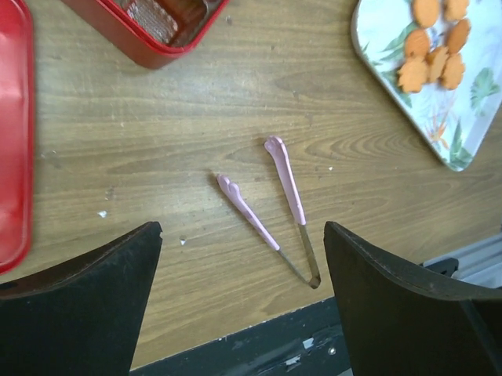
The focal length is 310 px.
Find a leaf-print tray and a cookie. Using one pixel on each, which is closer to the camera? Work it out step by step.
Leaf-print tray: at (453, 119), depth ~ 43.8 cm
Cookie: at (413, 74), depth ~ 35.5 cm
Comparison: 35.5 < 43.8
Closer to the camera: cookie
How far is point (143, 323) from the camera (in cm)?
26.9
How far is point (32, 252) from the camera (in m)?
0.218
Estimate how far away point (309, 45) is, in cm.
30.1
